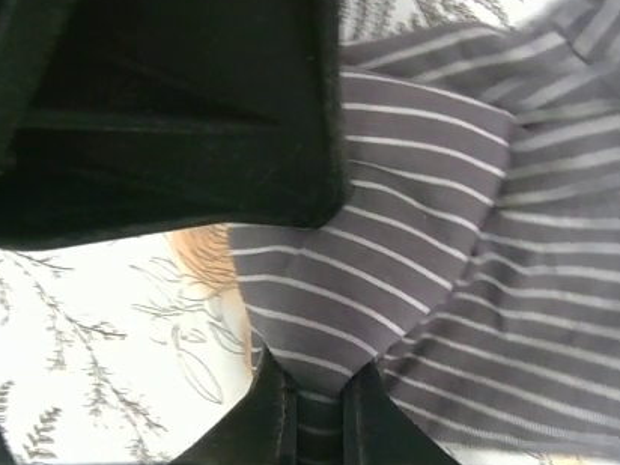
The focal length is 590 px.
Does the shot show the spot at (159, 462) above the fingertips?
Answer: No.
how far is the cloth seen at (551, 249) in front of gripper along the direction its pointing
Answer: 16 millimeters.
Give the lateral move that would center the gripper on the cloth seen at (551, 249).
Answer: Roughly 54 millimeters to the right.
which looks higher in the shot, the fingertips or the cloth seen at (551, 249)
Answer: In the shot, the cloth seen at (551, 249) appears higher than the fingertips.
